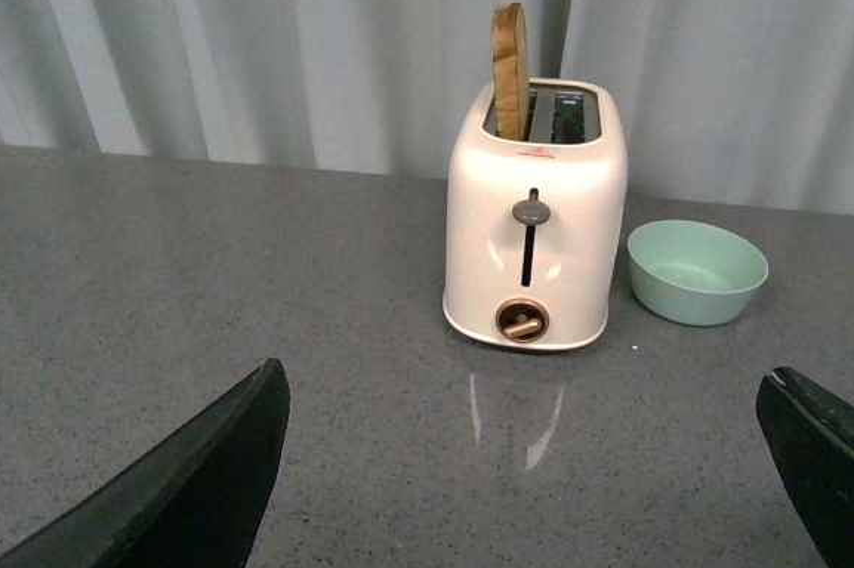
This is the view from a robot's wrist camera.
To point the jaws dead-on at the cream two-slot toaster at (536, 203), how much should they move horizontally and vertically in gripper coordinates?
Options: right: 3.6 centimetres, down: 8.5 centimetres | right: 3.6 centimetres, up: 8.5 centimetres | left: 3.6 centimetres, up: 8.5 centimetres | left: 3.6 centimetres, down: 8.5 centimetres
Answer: right: 3.6 centimetres, down: 8.5 centimetres
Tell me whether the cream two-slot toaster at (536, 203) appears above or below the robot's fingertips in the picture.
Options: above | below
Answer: above
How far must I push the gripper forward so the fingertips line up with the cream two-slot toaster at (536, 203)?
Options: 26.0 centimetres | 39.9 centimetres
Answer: 26.0 centimetres
